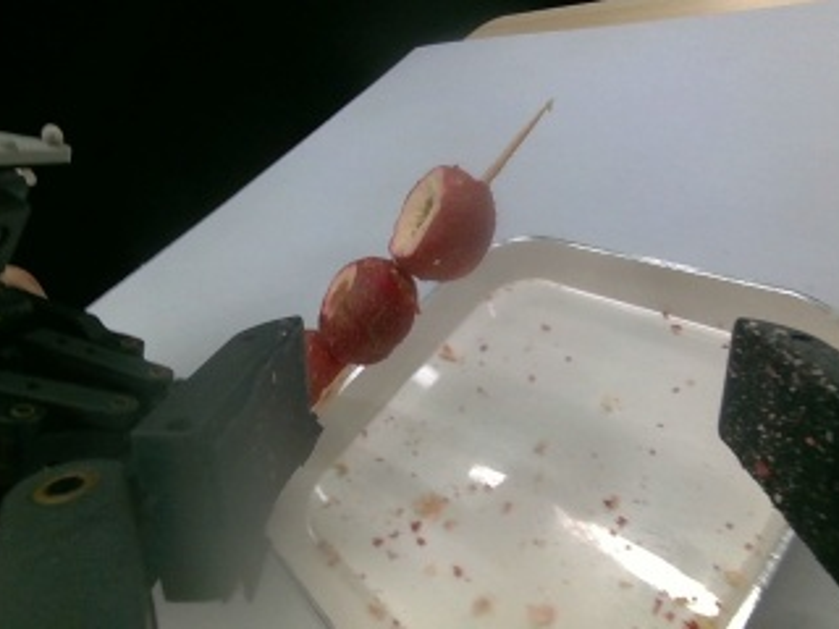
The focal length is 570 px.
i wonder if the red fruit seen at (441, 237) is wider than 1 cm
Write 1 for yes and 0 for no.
1
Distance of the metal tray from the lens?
17.2 cm
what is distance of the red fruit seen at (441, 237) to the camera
13.9 cm
